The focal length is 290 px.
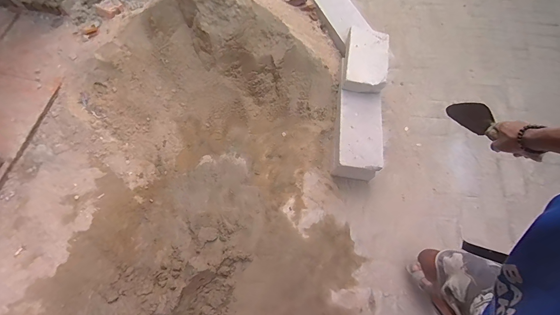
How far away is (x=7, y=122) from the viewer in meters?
1.211

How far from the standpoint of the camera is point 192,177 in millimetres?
1343

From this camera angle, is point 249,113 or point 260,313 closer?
point 260,313

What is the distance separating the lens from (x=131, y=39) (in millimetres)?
1361

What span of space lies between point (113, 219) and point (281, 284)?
2.449 ft

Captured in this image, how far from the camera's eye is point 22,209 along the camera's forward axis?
111.9 centimetres

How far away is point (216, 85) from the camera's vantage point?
1.451 meters

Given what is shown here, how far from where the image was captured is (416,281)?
3.596 feet

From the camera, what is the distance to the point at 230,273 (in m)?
1.168

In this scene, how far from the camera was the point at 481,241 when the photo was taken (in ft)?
3.915

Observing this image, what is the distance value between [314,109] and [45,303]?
4.392ft

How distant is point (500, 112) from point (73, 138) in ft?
6.488

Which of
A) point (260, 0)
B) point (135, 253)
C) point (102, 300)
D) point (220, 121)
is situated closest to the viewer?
point (102, 300)

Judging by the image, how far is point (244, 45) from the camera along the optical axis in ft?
4.495

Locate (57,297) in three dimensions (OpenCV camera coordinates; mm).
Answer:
(-816, 514, 1051)

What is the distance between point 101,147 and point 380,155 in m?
1.211

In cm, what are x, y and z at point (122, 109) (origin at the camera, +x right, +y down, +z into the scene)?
(-72.4, -22.0, 133.3)

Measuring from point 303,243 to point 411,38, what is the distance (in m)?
1.292

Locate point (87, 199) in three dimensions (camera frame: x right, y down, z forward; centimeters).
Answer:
(-79.3, 17.4, 119.0)

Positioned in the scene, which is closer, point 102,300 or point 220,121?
point 102,300

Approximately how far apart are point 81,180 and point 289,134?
92.1 centimetres

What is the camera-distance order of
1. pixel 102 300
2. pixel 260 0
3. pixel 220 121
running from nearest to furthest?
pixel 102 300 → pixel 260 0 → pixel 220 121

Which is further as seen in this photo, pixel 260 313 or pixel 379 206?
pixel 379 206
